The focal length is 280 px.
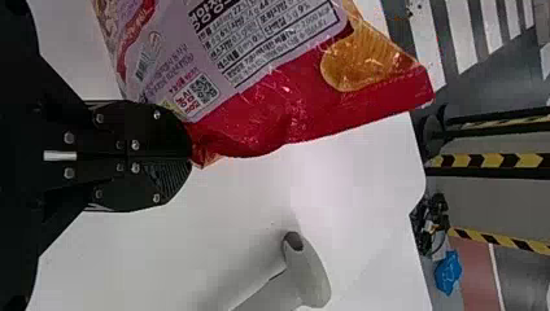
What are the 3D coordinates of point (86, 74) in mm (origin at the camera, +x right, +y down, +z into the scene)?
(-169, -70, 245)

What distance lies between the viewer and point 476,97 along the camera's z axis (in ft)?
9.57

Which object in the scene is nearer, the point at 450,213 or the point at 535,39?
the point at 450,213

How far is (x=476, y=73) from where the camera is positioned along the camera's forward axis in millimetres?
2925

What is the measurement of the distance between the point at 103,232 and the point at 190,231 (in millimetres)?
77

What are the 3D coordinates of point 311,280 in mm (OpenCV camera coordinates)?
(34, 131, 292)

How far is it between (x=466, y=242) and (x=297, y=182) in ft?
8.89

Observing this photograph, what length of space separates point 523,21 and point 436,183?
11.967 feet

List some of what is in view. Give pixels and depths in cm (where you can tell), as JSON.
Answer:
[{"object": "bag", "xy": [279, 97]}, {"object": "light grey scanner", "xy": [305, 272], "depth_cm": 29.5}]

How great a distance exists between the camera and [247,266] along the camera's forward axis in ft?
1.07

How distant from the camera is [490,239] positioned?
2.11 metres

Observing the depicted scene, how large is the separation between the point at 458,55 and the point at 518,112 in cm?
86.3

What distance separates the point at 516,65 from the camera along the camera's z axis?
390.3cm

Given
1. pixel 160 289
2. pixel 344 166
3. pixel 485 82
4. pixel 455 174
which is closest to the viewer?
pixel 160 289

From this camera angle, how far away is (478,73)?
296.1cm

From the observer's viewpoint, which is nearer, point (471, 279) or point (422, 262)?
point (422, 262)

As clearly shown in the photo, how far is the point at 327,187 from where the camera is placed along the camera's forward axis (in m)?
0.41

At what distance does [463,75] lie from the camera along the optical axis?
2710 mm
